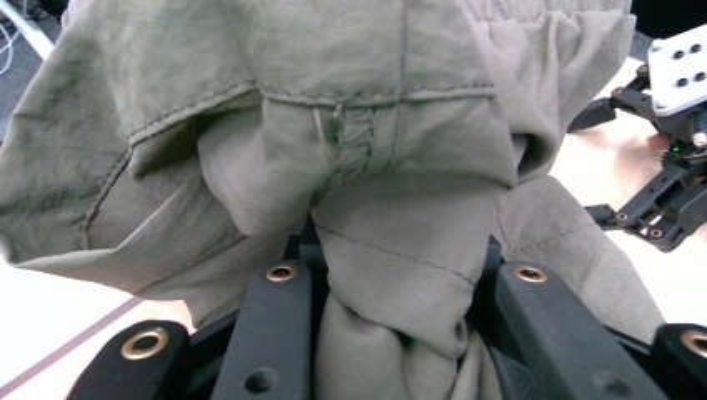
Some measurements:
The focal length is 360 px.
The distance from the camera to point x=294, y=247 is 88 millimeters.
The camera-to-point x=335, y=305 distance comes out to 71 millimeters.
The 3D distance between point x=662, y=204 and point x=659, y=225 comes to 18 millimeters.
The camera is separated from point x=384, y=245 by 71 millimeters.
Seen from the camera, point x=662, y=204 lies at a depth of 234 millimeters.
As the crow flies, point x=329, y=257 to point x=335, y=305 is 10 millimeters.
